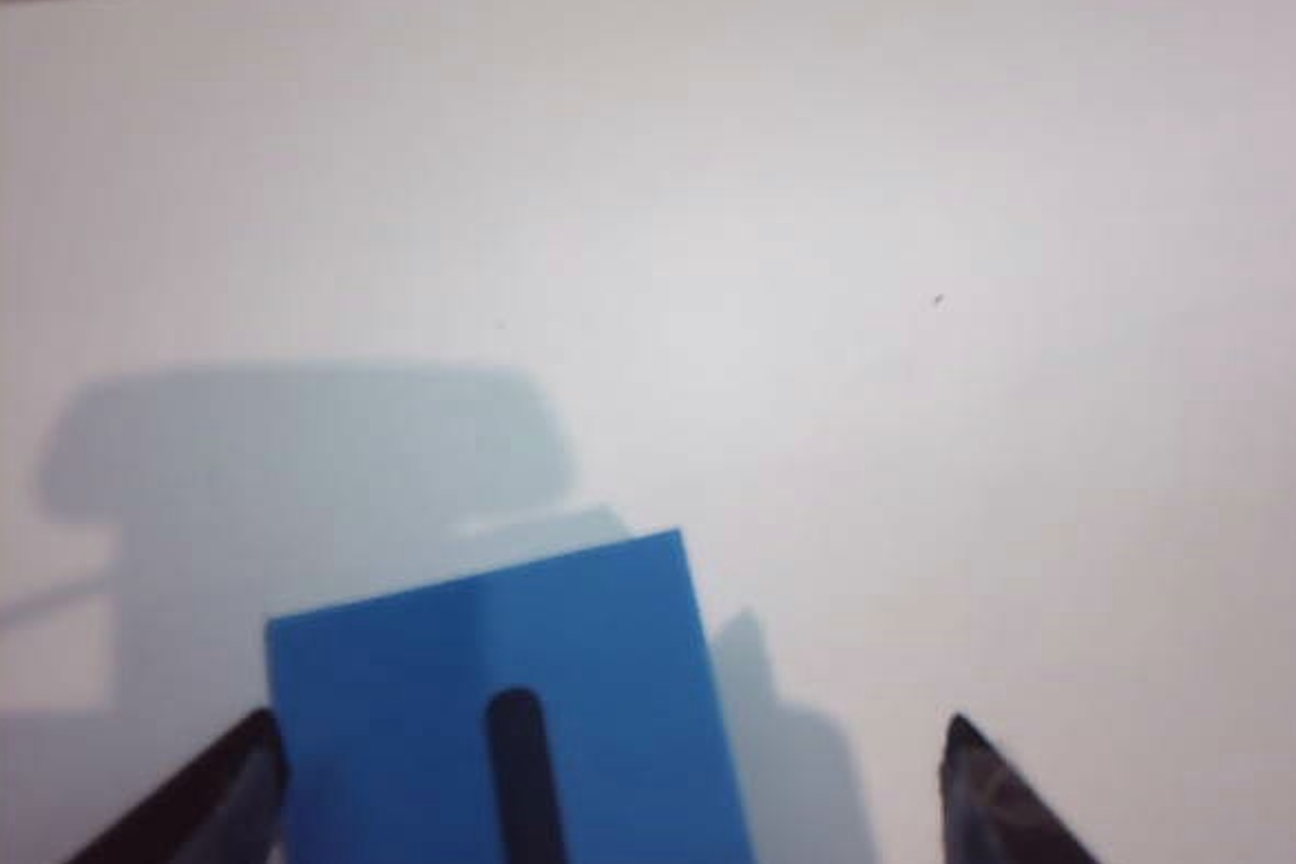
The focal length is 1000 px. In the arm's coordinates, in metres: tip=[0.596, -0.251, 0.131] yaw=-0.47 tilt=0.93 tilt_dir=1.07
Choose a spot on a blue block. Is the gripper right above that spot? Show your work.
Blue block: pixel (385, 683)
Going straight down, the gripper lands at: (616, 760)
Error right in the picture ≈ -0.026 m
Error up in the picture ≈ 0.008 m
Picture right, in the arm's axes = (cos(yaw), sin(yaw)) = (cos(-0.47), sin(-0.47)) = (0.892, -0.453)
Picture up, in the arm's axes = (-sin(yaw), cos(yaw)) = (0.453, 0.892)
Move = error right * picture right + error up * picture up = -0.026 * (0.892, -0.453) + 0.008 * (0.453, 0.892) = (-0.020, 0.019) m
New position = tip + move = (0.596, -0.251) + (-0.020, 0.019) = (0.576, -0.232) m
Length of the move = sqrt((-0.020)^2 + 0.019^2) = 0.028 m
Lined up (within 0.02 m)? 0.028 >= 0.02, so no
